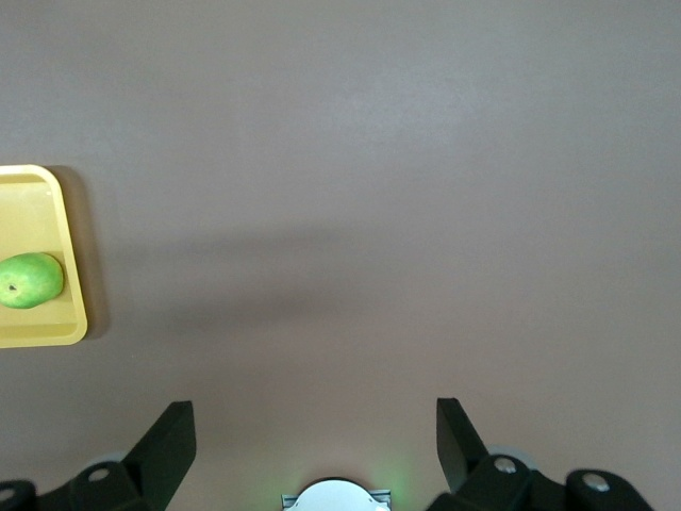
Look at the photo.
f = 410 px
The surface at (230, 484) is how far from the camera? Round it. 69 cm
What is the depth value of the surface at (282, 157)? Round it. 57 cm
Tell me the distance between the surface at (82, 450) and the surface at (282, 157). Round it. 59 cm
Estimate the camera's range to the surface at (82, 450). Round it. 68 cm
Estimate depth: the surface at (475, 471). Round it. 11 cm
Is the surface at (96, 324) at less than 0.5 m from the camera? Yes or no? no
